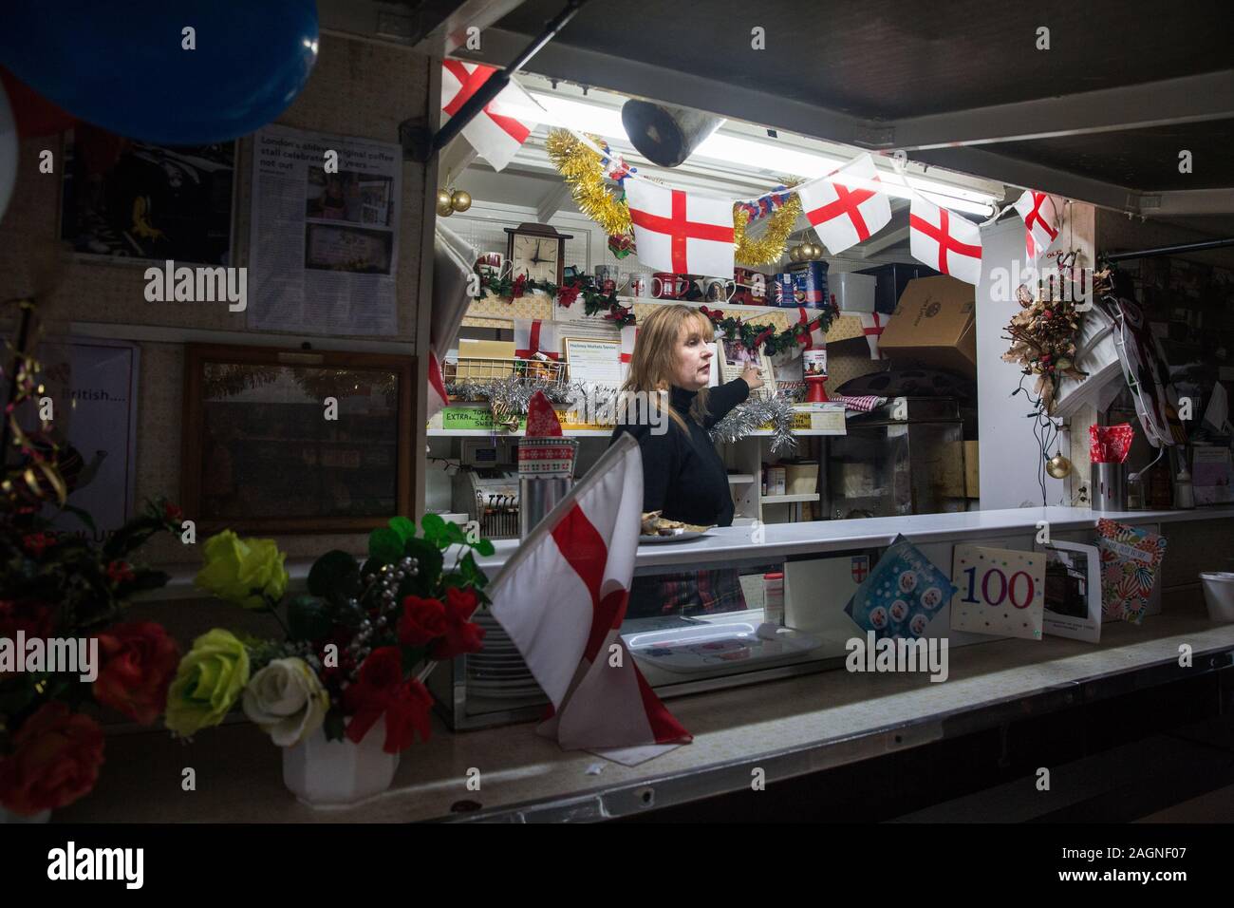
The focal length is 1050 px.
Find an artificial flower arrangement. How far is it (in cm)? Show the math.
Pixel: (334, 635)
Edges: (169, 694), (485, 583)
Size in pixels = sqrt((485 - 169)**2 + (694 - 583)**2) = 335 px
Real size ~ 41.3 cm
Distance = focal length * real size / size in pixels = 1050 * 41.3 / 335 = 129.4 cm
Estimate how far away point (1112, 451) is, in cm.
248.4
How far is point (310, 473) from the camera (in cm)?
157.9
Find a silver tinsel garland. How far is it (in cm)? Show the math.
Pixel: (576, 390)
Edges: (445, 386), (791, 425)
Size in pixels = sqrt((791 - 445)**2 + (425 - 386)**2) = 348 px
Real size ~ 114.3 cm
Distance = focal length * real size / size in pixels = 1050 * 114.3 / 348 = 344.9 cm
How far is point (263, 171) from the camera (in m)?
1.543
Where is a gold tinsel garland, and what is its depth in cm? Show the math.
Pixel: (617, 209)
Edges: (553, 164), (785, 243)
Size in pixels = sqrt((785 - 553)**2 + (243 - 164)**2) = 245 px
Real size ~ 60.9 cm
Distance = focal length * real size / size in pixels = 1050 * 60.9 / 245 = 261.0 cm
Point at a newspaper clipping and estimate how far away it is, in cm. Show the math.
Pixel: (325, 233)
Edges: (317, 134), (327, 331)
Size in pixels = sqrt((327 - 317)**2 + (331 - 134)**2) = 197 px
Real size ~ 29.9 cm
Distance = focal length * real size / size in pixels = 1050 * 29.9 / 197 = 159.4 cm
